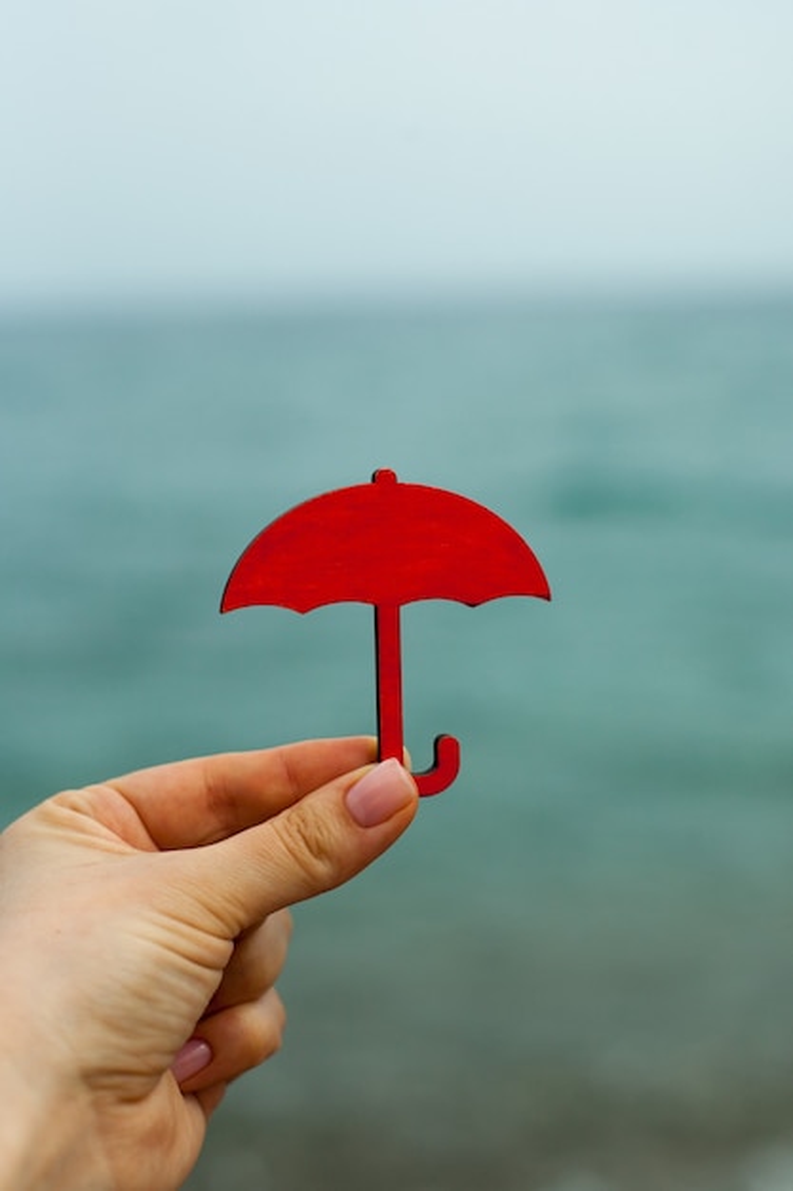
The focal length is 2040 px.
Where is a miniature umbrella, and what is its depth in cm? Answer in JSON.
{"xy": [388, 573], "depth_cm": 44.1}
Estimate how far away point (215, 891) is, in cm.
42.9
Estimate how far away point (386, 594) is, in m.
0.442
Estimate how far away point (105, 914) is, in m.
0.425
